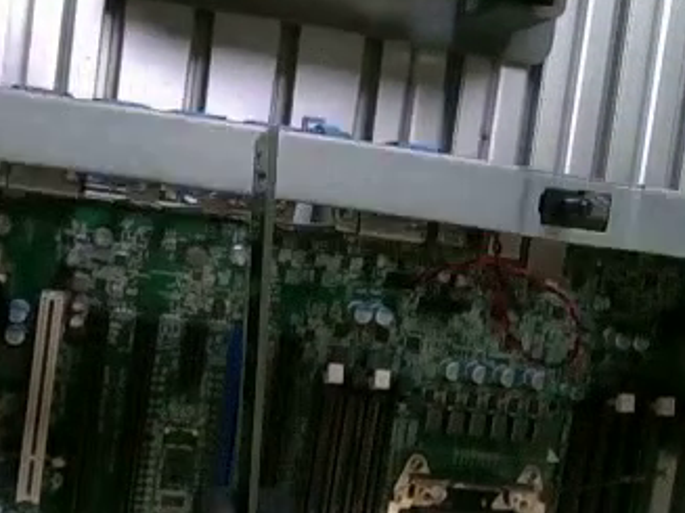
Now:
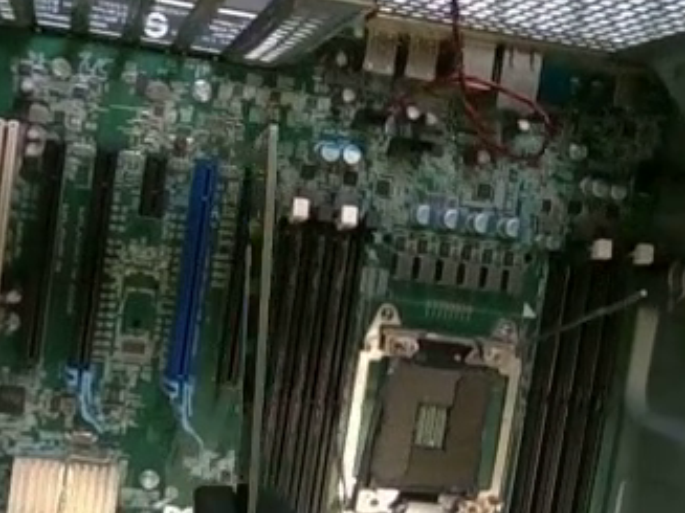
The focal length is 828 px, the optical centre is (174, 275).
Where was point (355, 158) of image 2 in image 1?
[386, 320]
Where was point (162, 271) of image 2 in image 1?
[200, 427]
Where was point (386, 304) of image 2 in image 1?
[416, 454]
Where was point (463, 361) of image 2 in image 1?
[490, 506]
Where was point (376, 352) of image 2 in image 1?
[405, 501]
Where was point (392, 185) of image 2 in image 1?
[422, 341]
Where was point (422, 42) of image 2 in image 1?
hidden
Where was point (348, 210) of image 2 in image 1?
[381, 374]
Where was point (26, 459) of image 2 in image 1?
out of view
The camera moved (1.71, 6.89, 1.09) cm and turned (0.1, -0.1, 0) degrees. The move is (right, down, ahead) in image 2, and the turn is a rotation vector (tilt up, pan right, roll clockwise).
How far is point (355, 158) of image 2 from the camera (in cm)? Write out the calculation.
Same point in image 1: (386, 320)
Lens distortion: small
With the camera's turn undone = (386, 320) rotated by (-0.1, 0.1, 0) degrees = (388, 321)
Parallax in y = 321 − 158 = 163 px
Pixels from centre = 321 − 275 = 46 px
Depth = (focal length × move down − pixels from centre × move ahead) ÷ parallax = (828 × 6.89 − 46 × 1.09) ÷ 163 = (5704.92 − 50.14) ÷ 163 = 5654.78 ÷ 163 = 34.7 cm
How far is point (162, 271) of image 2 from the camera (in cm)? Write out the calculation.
Same point in image 1: (200, 427)
Lens distortion: small
With the camera's turn undone = (200, 427) rotated by (-0.1, 0.1, 0) degrees = (201, 429)
Parallax in y = 429 − 271 = 158 px
Pixels from centre = 429 − 275 = 154 px
Depth = (focal length × move down − pixels from centre × move ahead) ÷ parallax = (828 × 6.89 − 154 × 1.09) ÷ 158 = (5704.92 − 167.86) ÷ 158 = 5537.06 ÷ 158 = 35.0 cm
